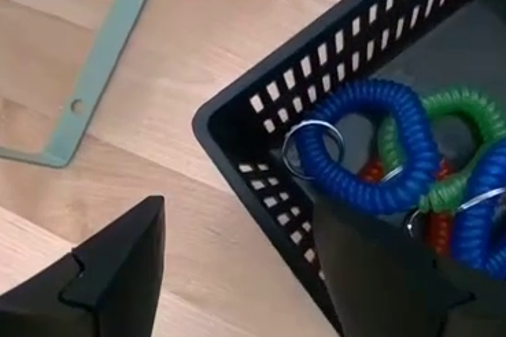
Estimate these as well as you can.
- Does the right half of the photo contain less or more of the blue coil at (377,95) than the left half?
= more
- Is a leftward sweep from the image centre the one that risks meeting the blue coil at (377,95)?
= no
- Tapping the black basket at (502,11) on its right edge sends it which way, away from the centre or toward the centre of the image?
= toward the centre
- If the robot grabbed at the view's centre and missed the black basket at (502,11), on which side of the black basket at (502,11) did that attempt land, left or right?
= left
